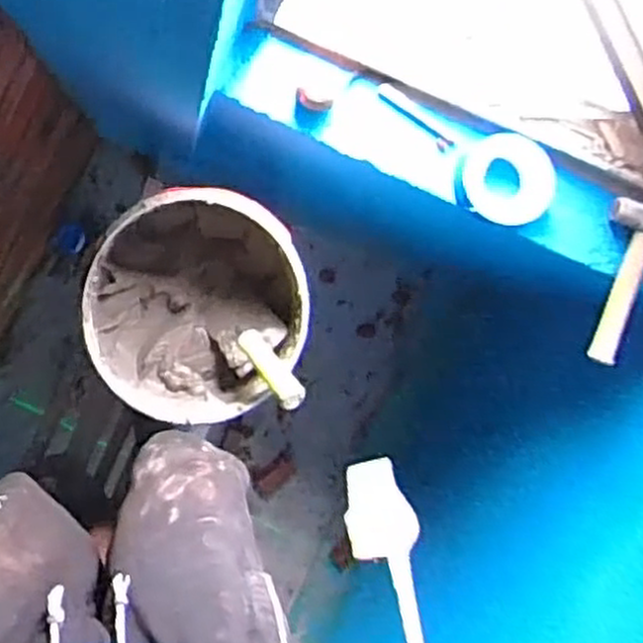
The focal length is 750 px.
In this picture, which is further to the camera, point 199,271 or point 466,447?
point 466,447

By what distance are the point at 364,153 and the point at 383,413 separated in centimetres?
104.5

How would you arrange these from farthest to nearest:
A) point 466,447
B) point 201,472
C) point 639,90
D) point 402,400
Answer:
point 402,400 > point 466,447 > point 639,90 > point 201,472

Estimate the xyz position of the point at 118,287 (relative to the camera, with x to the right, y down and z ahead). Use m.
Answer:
(-0.310, -0.050, 1.132)

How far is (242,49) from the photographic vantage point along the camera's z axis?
1.06 meters

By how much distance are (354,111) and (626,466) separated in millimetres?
801

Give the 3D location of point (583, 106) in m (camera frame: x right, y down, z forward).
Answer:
(0.408, -0.345, 1.231)

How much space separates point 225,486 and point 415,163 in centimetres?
56.0

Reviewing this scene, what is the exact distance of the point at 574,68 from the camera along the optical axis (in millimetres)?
1240

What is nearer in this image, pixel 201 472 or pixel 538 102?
pixel 201 472

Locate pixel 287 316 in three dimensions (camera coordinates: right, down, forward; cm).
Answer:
(-5.4, -1.3, 115.6)

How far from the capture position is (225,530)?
804mm

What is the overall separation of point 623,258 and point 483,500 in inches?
31.83

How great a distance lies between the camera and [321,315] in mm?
2163

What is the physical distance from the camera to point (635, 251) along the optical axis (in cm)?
119.6

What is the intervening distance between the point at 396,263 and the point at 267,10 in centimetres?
94.7

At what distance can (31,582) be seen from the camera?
2.587ft

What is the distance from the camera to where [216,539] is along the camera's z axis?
783mm

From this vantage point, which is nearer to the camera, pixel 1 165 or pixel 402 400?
pixel 1 165

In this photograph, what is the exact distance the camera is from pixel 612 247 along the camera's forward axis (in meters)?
1.22

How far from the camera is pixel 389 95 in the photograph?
1.12 meters

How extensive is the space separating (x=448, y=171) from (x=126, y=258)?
50.6 centimetres

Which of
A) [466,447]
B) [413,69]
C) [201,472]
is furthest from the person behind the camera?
[466,447]
